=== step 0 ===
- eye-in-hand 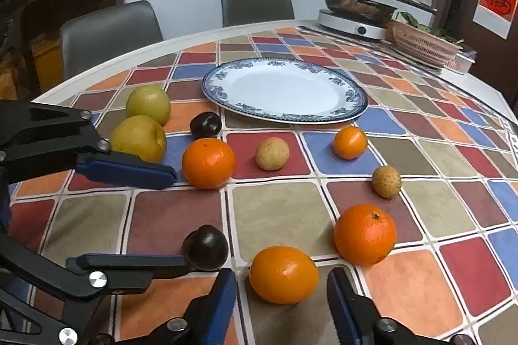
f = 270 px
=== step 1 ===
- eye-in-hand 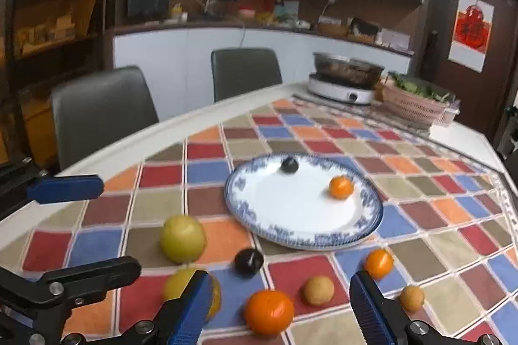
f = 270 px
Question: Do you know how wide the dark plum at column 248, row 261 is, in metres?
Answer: 0.027 m.

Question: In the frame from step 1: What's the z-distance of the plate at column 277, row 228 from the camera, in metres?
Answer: 0.302 m.

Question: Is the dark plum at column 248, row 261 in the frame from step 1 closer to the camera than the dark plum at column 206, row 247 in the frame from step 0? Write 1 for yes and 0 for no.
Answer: 0

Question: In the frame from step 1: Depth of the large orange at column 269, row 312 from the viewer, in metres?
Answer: 0.192 m.

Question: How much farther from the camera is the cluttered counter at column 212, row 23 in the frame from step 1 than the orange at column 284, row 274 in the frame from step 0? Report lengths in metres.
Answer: 0.937 m.

